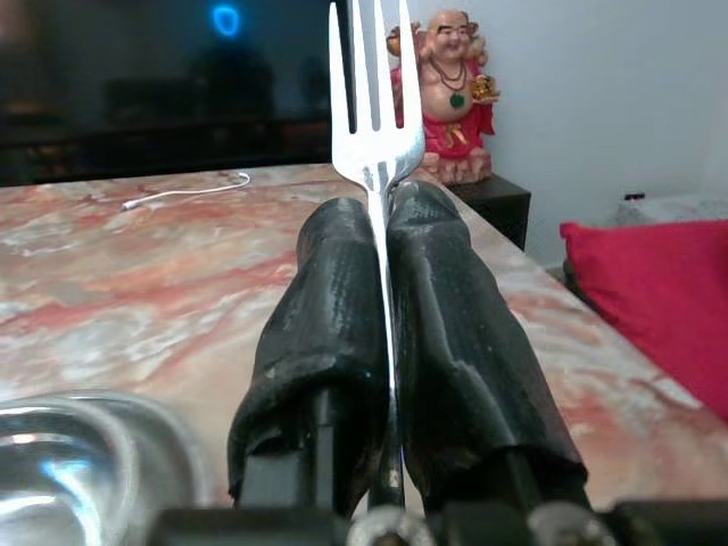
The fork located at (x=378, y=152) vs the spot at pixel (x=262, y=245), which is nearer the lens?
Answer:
the fork located at (x=378, y=152)
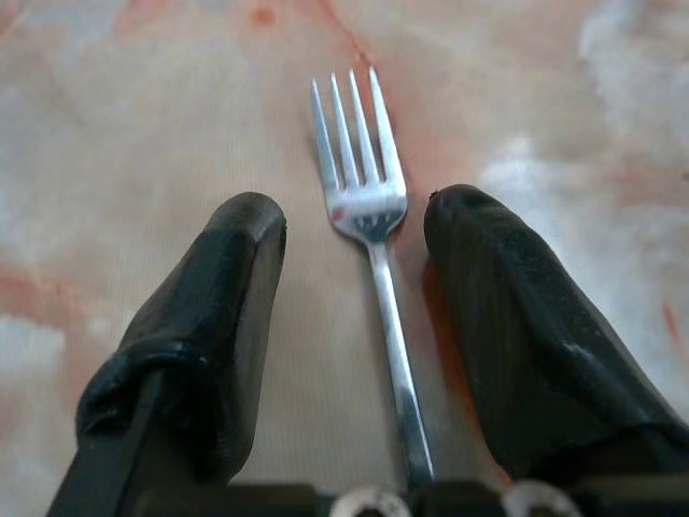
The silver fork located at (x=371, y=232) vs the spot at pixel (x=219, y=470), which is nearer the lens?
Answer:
the spot at pixel (x=219, y=470)
